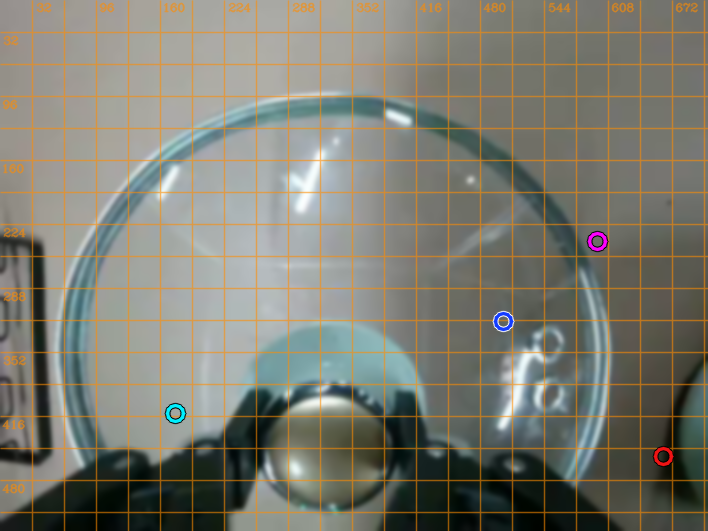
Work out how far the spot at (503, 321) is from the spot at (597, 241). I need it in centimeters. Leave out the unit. 10.3
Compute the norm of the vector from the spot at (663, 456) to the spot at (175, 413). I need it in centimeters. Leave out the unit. 45.0
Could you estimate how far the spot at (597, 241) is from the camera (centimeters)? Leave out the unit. 35.8
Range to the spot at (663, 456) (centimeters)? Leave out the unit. 40.0
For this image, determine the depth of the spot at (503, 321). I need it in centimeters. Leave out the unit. 36.3
